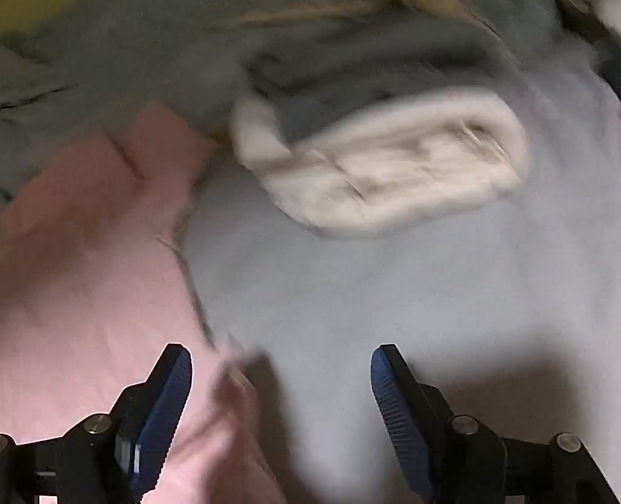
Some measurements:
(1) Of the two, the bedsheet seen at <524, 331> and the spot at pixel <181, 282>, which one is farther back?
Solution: Looks like the spot at pixel <181, 282>.
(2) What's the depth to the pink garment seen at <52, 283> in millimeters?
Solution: I'd estimate 253mm.
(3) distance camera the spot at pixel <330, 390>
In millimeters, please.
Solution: The camera is 149mm from the spot at pixel <330, 390>.
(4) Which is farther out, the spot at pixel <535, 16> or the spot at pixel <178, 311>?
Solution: It's the spot at pixel <535, 16>.
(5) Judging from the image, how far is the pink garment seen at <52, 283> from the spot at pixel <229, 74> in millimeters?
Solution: I get 257mm.
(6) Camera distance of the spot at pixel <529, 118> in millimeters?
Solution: 215mm, roughly.
